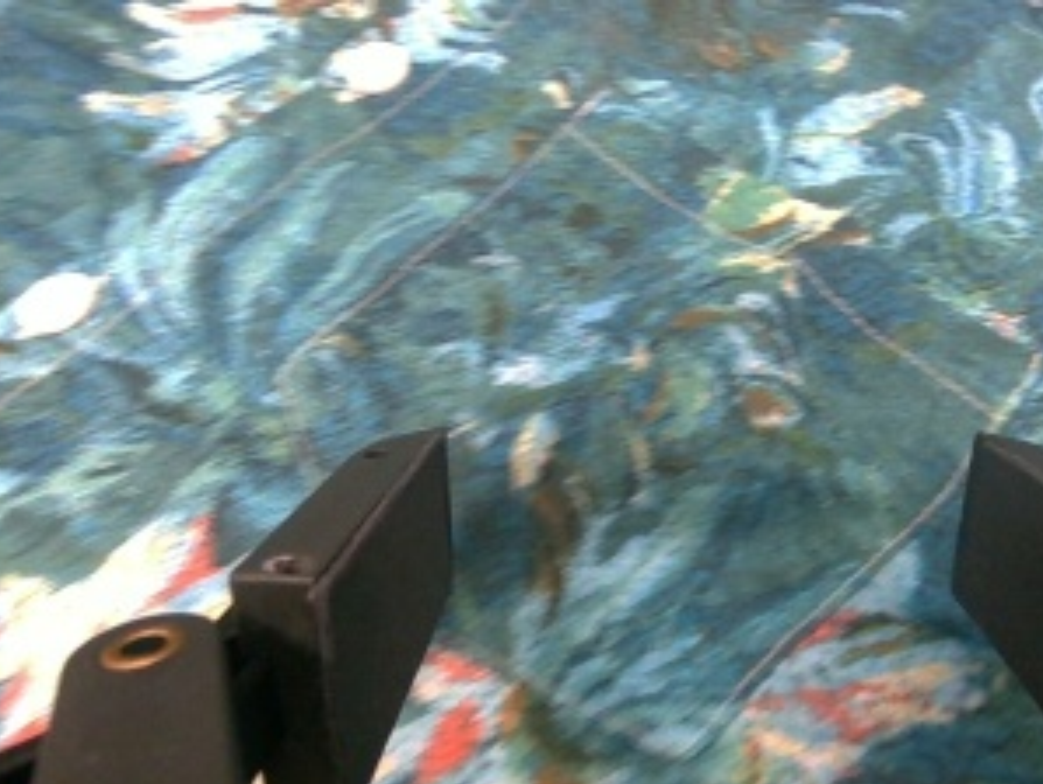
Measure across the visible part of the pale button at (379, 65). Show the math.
True size: about 1.7 cm
Edges: (331, 78), (409, 58)
Size in pixels = sqrt((409 - 331)^2 + (78 - 58)^2) = 81 px
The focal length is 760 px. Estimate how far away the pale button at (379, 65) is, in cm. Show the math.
Depth = focal length * true size / size in pixels = 760 * 1.7 / 81 = 16.0 cm
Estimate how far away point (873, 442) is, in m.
0.121
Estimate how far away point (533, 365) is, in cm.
13.1
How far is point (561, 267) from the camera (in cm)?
14.0
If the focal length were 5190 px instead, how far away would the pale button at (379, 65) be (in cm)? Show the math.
Depth = focal length * true size / size in pixels = 5190 * 1.7 / 81 = 108.9 cm
